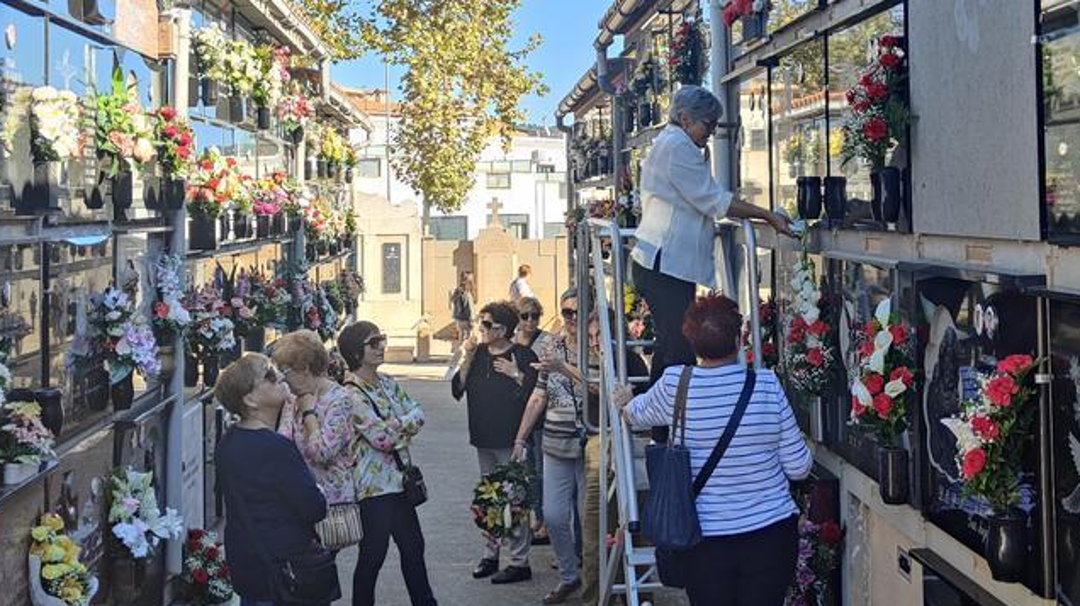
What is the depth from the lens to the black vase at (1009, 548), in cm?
418.8
